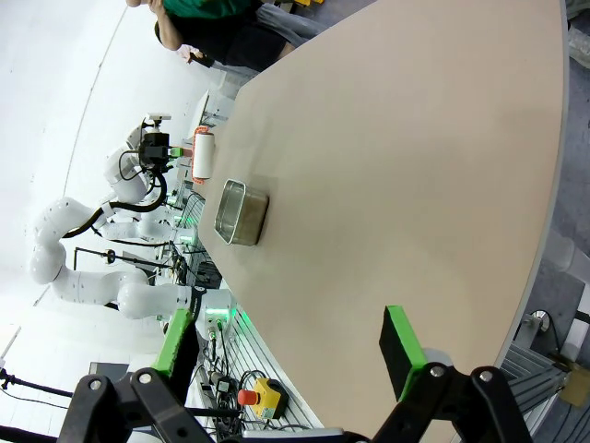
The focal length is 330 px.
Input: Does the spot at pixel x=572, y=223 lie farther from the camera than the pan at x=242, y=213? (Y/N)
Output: Y
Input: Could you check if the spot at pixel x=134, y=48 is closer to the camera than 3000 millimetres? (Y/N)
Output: N
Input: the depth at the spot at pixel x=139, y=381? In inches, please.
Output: 3.4 inches
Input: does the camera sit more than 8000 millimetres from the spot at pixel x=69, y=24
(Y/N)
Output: N
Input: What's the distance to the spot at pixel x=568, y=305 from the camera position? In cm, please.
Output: 73.0 centimetres
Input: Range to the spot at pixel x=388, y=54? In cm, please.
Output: 39.9 centimetres
